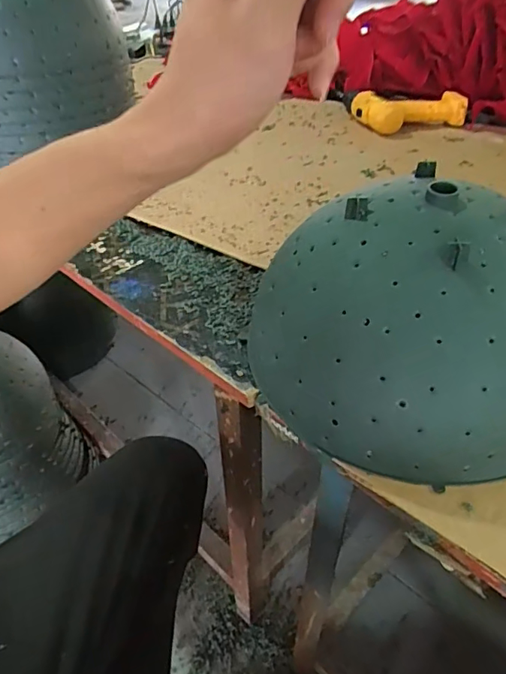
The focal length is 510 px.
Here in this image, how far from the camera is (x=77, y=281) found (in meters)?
0.604

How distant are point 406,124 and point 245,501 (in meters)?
0.697

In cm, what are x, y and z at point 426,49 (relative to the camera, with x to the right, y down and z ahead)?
(33.0, -54.6, 96.7)

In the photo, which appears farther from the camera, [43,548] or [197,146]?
[43,548]

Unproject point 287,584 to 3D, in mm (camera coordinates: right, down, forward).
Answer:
(70, 509, 1049)

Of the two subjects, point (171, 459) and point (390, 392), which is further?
point (171, 459)

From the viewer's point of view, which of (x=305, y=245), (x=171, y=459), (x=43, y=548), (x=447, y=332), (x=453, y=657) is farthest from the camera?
(x=453, y=657)

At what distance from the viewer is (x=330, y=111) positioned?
98.5 cm

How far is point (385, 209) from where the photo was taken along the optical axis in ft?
1.296

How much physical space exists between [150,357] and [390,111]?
96.5 centimetres

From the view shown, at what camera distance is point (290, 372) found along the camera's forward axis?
1.345ft

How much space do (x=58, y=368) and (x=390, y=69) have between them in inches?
47.96

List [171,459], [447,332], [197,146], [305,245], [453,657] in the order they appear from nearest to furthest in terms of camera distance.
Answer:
[197,146] < [447,332] < [305,245] < [171,459] < [453,657]

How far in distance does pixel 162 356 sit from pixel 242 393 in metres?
1.096

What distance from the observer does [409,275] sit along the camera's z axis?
358mm

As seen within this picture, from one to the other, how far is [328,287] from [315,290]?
1.2 centimetres

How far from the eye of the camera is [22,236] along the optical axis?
27.9 centimetres

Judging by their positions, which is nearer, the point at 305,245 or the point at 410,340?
the point at 410,340

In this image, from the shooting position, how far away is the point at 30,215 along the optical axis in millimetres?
271

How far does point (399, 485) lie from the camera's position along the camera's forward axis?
0.384m

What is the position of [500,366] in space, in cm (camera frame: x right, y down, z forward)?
(16.8, 2.0, 34.5)

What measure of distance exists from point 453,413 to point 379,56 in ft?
3.038

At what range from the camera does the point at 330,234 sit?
40.6 cm
